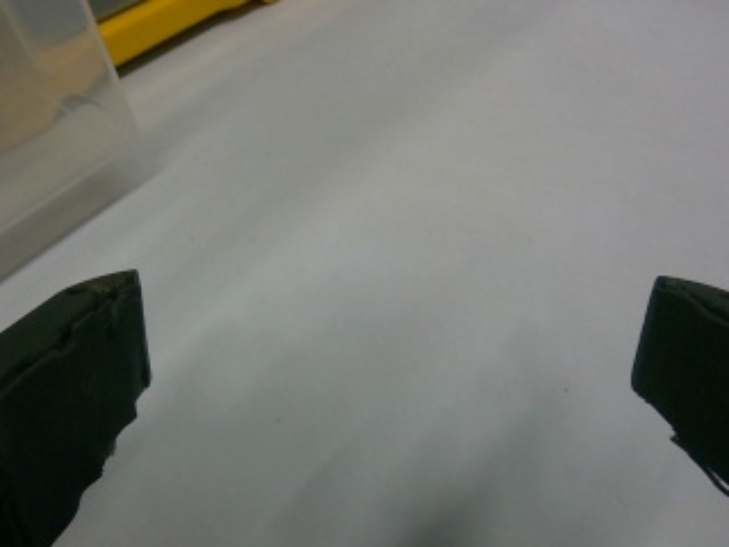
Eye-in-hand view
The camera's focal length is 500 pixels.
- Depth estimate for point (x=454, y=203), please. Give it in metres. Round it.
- It's roughly 0.19 m from the lens.
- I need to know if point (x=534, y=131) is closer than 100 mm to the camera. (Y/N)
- N.
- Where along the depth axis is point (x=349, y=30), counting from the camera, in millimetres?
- Around 267 mm.
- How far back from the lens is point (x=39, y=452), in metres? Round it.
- It's 0.06 m away.
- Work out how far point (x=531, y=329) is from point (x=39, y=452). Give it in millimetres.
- Looks like 141 mm.
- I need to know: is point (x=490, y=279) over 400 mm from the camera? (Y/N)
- N.
